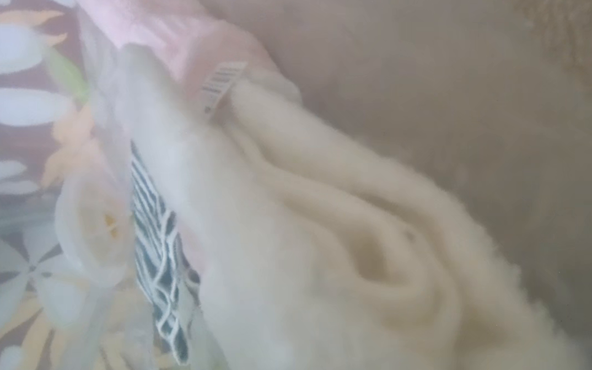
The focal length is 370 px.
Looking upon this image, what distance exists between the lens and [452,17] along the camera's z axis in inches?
3.50

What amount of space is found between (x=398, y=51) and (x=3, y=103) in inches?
26.51

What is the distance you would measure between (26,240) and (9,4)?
0.470 metres

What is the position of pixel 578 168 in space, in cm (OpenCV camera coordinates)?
(5.8, -0.3, 6.7)

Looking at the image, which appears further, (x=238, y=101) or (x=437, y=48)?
(x=238, y=101)

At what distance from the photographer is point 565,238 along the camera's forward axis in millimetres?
72

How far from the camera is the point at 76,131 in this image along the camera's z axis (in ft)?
2.310

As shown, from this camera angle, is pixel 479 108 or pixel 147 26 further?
pixel 147 26

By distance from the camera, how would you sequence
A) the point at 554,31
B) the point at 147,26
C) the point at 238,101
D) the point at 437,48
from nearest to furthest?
the point at 554,31 → the point at 437,48 → the point at 238,101 → the point at 147,26

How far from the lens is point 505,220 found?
8.5 centimetres

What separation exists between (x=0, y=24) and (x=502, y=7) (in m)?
0.607

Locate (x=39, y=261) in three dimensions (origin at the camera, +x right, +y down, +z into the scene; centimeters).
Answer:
(-47.5, 13.3, 80.7)

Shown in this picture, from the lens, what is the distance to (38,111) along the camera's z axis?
25.38 inches

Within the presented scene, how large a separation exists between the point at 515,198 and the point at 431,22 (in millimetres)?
49

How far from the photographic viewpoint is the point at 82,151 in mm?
752

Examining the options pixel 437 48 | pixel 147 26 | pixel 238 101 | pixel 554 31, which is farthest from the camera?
pixel 147 26

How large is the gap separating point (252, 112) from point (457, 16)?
6.1 cm

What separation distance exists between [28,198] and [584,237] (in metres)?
0.931

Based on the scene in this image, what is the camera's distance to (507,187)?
8.2 centimetres

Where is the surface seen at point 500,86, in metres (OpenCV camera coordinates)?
(0.048, -0.022, 0.080)

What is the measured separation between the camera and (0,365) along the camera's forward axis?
2.336 ft

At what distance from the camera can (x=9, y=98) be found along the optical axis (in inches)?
23.95
